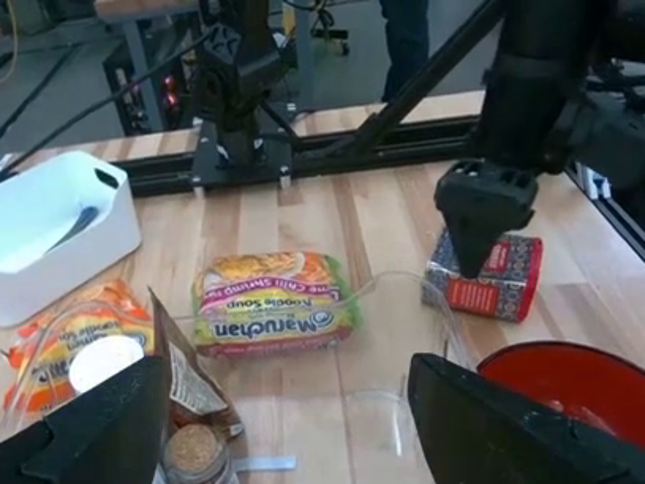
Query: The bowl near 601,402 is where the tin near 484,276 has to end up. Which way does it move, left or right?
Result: right
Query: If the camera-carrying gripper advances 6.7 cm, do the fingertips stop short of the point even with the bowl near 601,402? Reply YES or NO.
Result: YES
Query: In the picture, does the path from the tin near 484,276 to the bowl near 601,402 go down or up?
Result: down
